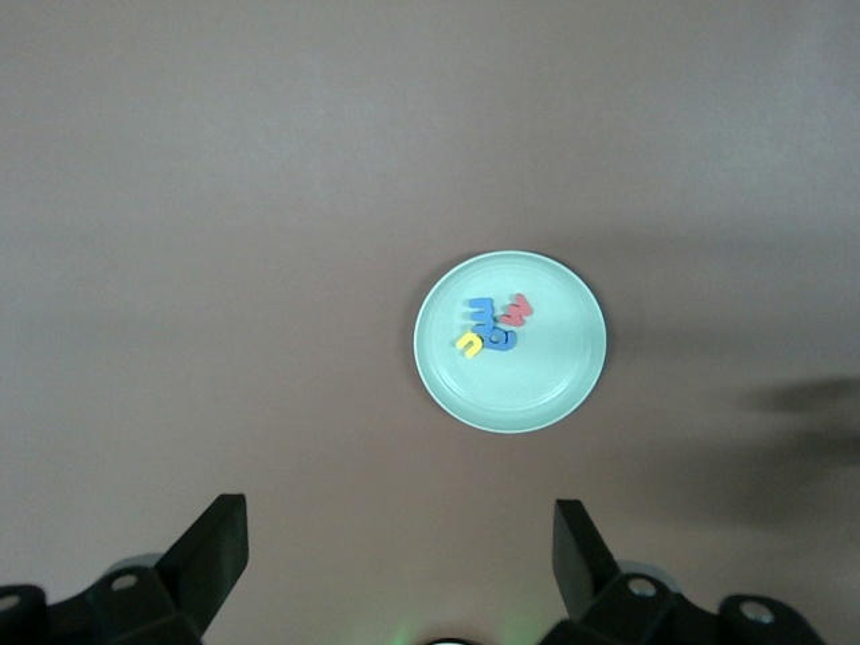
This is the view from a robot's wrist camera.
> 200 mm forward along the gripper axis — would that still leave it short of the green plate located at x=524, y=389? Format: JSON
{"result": true}
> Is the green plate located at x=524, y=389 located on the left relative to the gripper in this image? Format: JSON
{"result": false}
